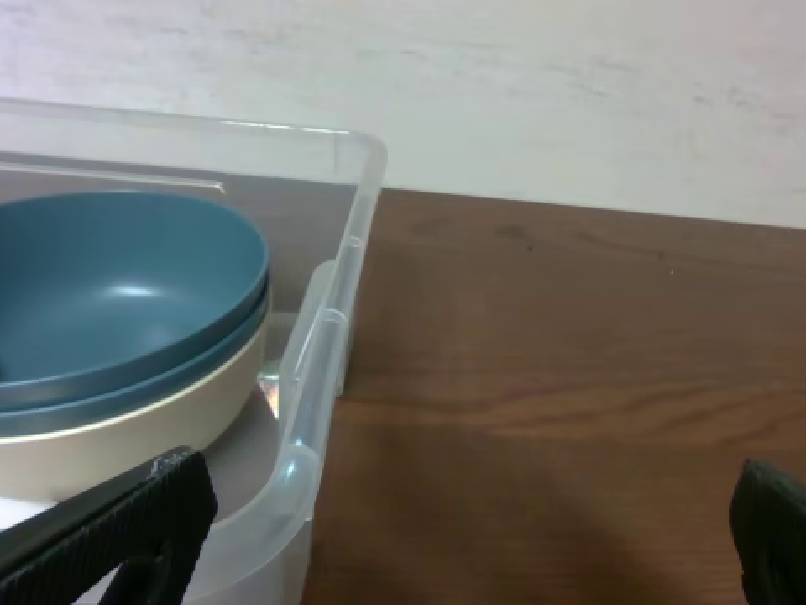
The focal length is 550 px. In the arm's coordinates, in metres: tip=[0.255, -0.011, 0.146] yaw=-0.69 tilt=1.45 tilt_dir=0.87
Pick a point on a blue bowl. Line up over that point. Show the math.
Blue bowl: pixel (96, 284)
Where the gripper would land: below the picture
Error right in the picture ~ -0.210 m
Error up in the picture ~ 0.208 m
Picture right, in the arm's axes = (cos(yaw), sin(yaw)) = (cos(-0.69), sin(-0.69)) = (0.771, -0.637)
Picture up, in the arm's axes = (-sin(yaw), cos(yaw)) = (0.637, 0.771)
Move = error right * picture right + error up * picture up = -0.210 * (0.771, -0.637) + 0.208 * (0.637, 0.771) = (-0.029, 0.294) m
Goal = tip + move = (0.255, -0.011) + (-0.029, 0.294) = (0.226, 0.283) m
Length of the move = sqrt((-0.029)**2 + 0.294**2) = 0.295 m
Lined up before the move (within 0.02 m)? 0.295 >= 0.02, so no
